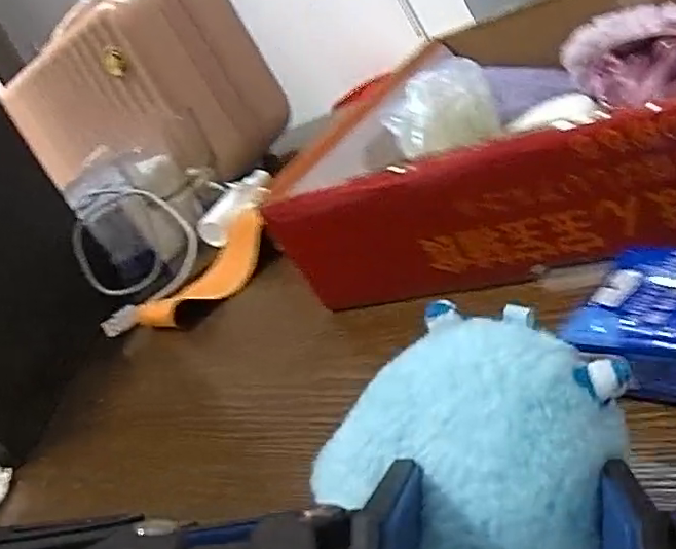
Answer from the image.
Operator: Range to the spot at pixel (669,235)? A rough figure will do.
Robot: The spot at pixel (669,235) sits about 27 centimeters away.
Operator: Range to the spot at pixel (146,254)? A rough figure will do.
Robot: The spot at pixel (146,254) sits about 70 centimeters away.
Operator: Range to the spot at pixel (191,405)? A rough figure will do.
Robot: The spot at pixel (191,405) sits about 42 centimeters away.
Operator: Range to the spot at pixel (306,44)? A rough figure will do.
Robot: The spot at pixel (306,44) sits about 328 centimeters away.
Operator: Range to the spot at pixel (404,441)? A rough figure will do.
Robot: The spot at pixel (404,441) sits about 14 centimeters away.
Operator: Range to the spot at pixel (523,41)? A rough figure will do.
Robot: The spot at pixel (523,41) sits about 49 centimeters away.
